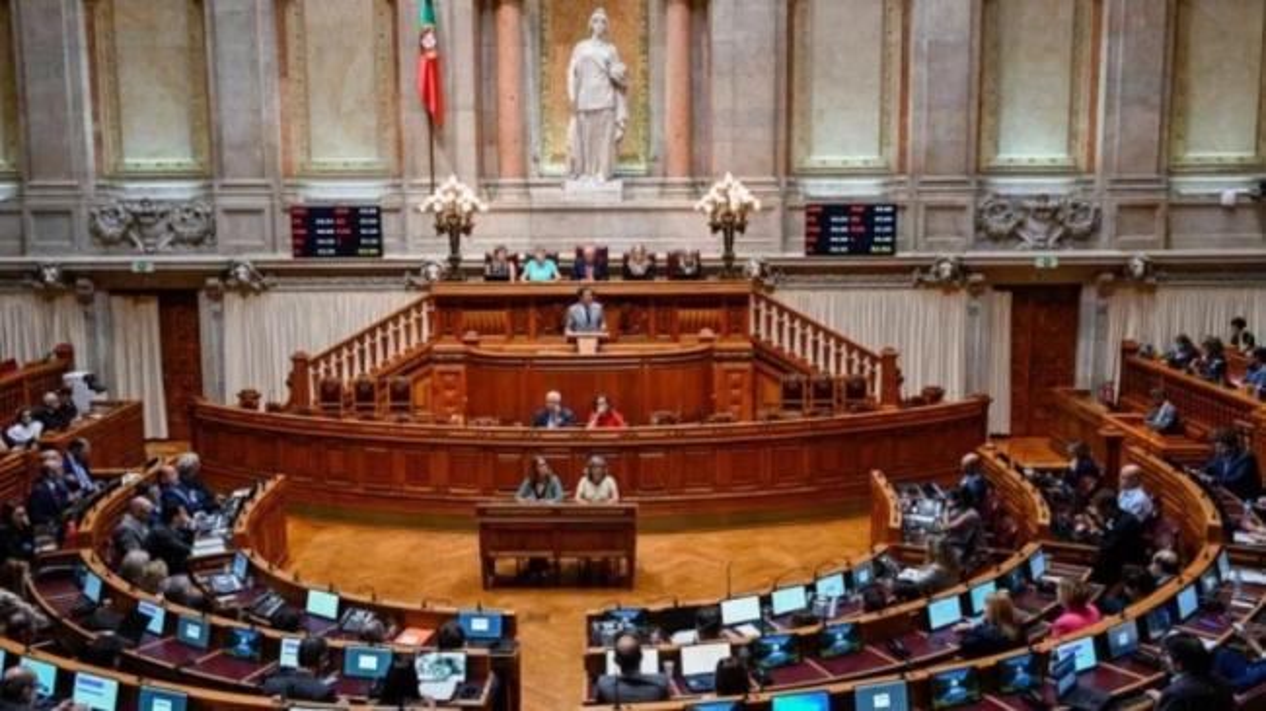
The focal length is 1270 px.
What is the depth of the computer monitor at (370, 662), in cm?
775.0
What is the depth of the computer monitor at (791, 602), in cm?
889.8
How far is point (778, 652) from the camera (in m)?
7.953
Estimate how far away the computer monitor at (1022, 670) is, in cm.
721.5
